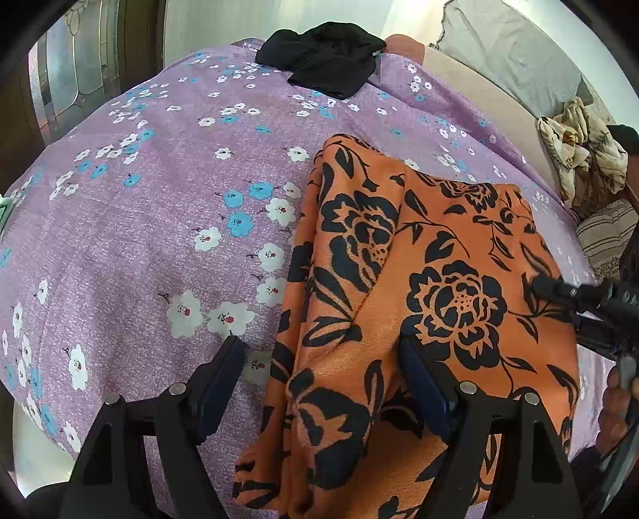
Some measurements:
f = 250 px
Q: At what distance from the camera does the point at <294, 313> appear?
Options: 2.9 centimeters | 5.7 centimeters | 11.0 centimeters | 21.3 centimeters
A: 11.0 centimeters
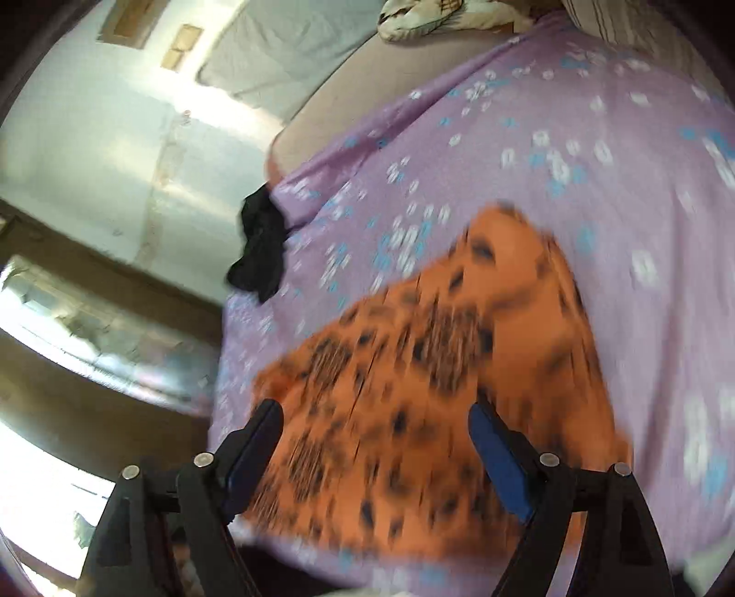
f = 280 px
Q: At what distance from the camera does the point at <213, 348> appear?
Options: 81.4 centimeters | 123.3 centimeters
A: 123.3 centimeters
